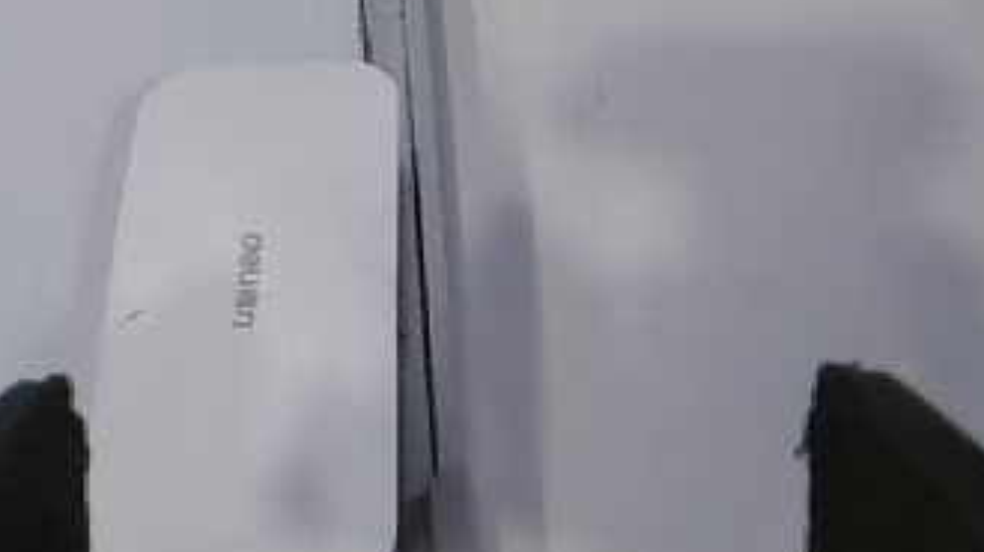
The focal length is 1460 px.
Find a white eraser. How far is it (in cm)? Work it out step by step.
Pixel: (246, 496)
Endpoints: (102, 346), (395, 346)
Size in pixels = 395 - 102 = 293 px
Actual size ~ 6.2 cm
Depth = focal length * actual size / size in pixels = 1460 * 6.2 / 293 = 30.9 cm
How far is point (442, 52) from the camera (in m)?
0.409
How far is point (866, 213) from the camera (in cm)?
37.4
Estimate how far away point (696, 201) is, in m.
0.378
